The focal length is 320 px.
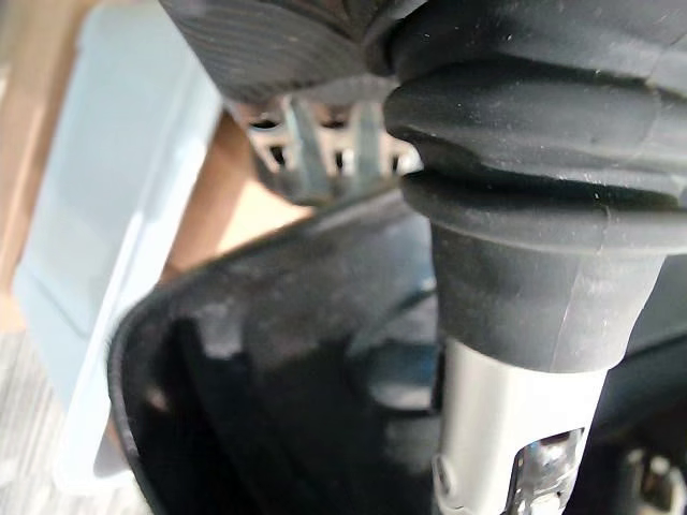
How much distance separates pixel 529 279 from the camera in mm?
64

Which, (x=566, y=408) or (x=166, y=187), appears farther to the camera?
(x=166, y=187)

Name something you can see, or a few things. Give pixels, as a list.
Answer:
- black housing (247, 398)

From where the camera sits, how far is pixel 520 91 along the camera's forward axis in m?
0.056

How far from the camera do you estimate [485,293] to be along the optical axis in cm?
7.1

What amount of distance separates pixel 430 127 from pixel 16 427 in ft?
3.992

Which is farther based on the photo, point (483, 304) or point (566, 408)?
point (566, 408)

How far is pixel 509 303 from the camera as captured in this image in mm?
69

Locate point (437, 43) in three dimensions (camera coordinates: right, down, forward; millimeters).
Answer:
(17, -44, 64)

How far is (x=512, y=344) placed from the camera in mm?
73

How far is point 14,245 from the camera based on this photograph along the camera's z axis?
1.451ft

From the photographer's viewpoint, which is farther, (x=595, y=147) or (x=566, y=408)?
(x=566, y=408)

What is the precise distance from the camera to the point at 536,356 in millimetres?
73

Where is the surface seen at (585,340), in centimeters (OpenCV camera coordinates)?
(5.0, 1.6, 7.1)

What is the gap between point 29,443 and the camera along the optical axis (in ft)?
2.784

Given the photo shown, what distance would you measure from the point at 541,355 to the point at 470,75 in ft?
0.195
